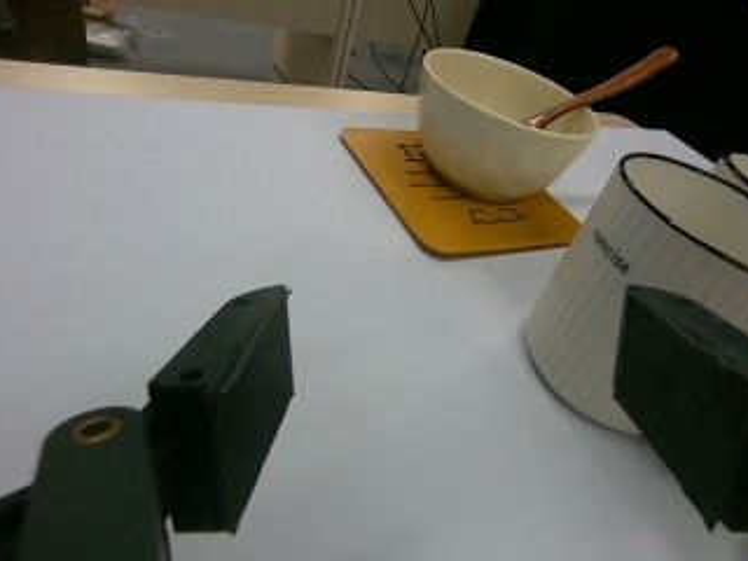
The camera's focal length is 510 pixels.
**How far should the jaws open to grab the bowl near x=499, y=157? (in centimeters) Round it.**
approximately 10 cm

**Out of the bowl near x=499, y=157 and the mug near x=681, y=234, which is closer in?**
the mug

